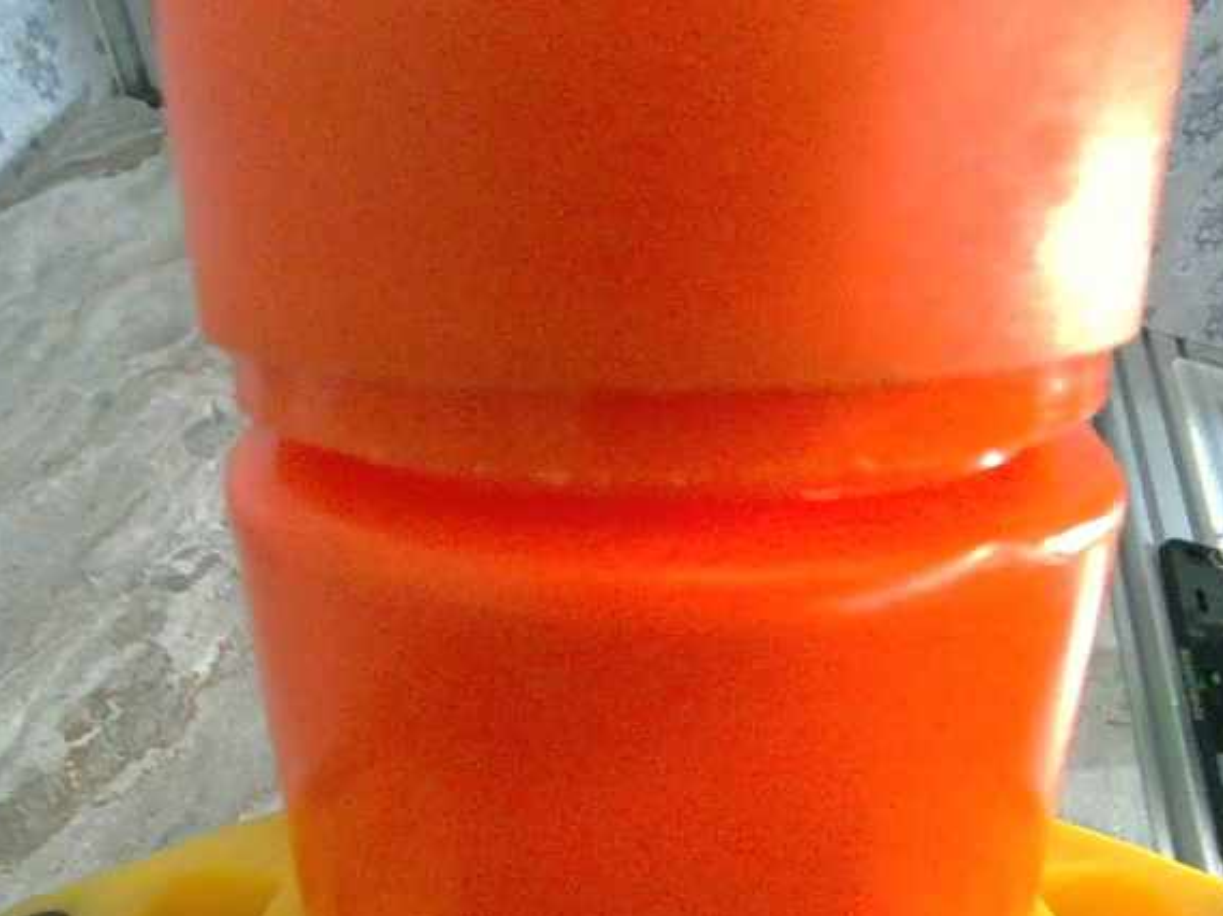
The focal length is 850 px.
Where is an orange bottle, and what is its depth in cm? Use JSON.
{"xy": [667, 334], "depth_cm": 4.4}
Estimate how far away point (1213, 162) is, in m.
0.55
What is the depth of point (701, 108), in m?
0.04
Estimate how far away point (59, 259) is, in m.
0.48
